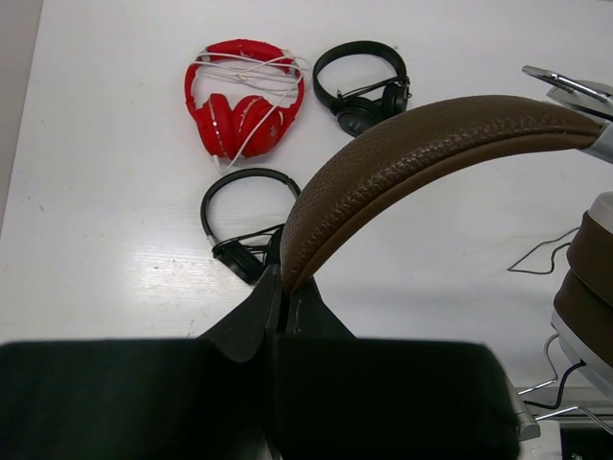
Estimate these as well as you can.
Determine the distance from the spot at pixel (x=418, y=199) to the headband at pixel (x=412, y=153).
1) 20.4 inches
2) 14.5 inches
1
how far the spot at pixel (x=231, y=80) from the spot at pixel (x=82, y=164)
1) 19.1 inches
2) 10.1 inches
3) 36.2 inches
2
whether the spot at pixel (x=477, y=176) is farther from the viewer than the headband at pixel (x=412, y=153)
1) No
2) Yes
2
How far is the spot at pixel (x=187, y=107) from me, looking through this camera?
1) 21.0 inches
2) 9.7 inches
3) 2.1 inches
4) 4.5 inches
1
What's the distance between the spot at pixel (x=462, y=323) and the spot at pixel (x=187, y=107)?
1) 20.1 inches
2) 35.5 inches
1
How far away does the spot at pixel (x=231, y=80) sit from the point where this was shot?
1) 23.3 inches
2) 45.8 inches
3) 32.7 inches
1
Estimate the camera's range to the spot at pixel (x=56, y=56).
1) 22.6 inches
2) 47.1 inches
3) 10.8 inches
1
